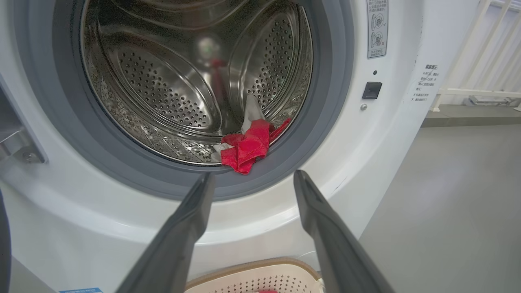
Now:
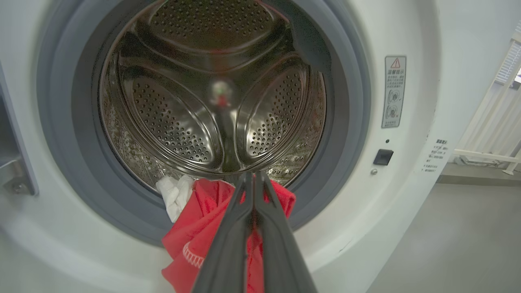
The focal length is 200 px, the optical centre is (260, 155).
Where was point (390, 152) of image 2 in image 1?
[379, 84]
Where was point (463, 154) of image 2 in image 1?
[473, 94]
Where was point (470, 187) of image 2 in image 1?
[479, 128]
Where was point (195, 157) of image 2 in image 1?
[194, 122]
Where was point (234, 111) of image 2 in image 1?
[225, 69]
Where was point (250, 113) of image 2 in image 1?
[241, 69]
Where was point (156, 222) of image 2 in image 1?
[162, 178]
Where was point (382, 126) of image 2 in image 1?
[368, 56]
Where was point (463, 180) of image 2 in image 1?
[472, 121]
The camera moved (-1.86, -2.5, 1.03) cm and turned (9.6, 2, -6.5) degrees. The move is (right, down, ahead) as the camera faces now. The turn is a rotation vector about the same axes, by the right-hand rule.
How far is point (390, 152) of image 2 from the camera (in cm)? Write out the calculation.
Same point in image 1: (379, 84)
Lens distortion: small
Corrected for the turn = (379, 84) rotated by (-9.6, -2, 6.5) degrees = (370, 133)
Parallax in x = 370 − 390 = -20 px
Pixels from centre = 370 − 260 = 110 px
Depth = (focal length × move right − pixels from centre × move ahead) / parallax = (200 × (-1.86) − 110 × 1.03) / (-20) = (-372 − 113.3) / (-20) = -485.3 / (-20) = 24.3 cm
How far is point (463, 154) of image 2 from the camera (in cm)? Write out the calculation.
Same point in image 1: (473, 94)
Lens distortion: too large to triangulate
Depth ≈ 144.7 cm
